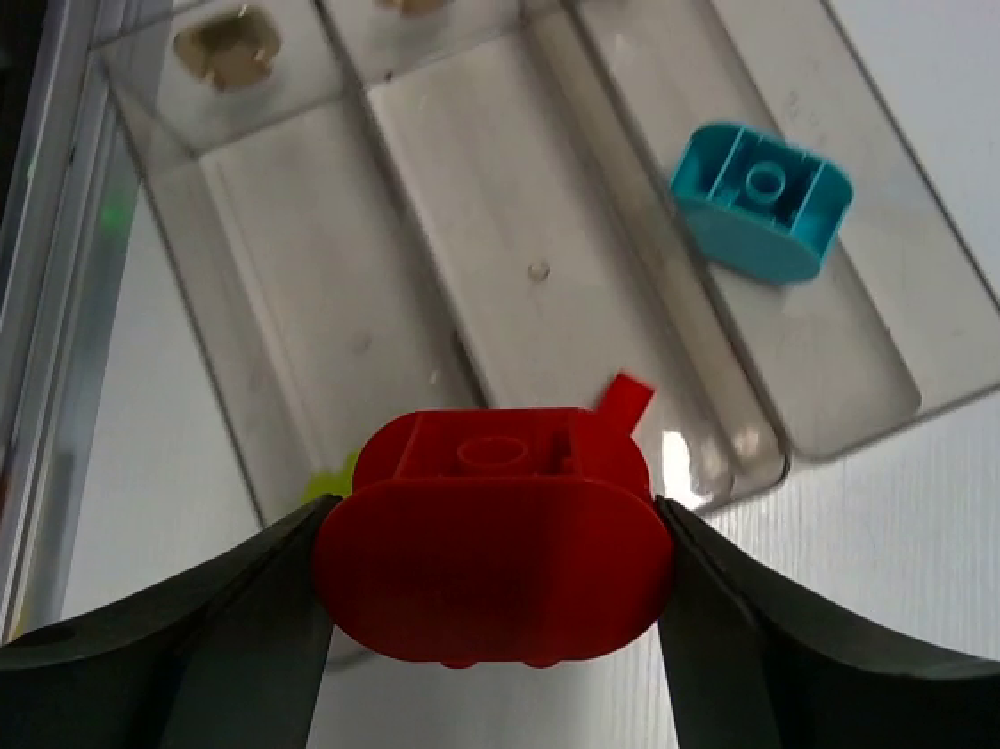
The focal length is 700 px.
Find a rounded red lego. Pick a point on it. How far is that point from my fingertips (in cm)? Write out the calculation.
Where the fingertips would meet: at (499, 515), depth ≈ 14.9 cm
Rounded red lego: at (499, 534), depth ≈ 11.7 cm
Forward = object depth - fingertip depth = 11.7 - 14.9 = -3.2 cm
Right of the fingertips ≈ 0.1 cm
Down from the fingertips ≈ 0.0 cm
Total distance = sqrt(forward^2 + right^2 + down^2) = sqrt((-3.2)^2 + 0.1^2 + 0.0^2) = 3.2 cm
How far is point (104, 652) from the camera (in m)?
0.070
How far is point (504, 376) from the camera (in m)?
0.277
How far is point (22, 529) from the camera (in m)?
0.281
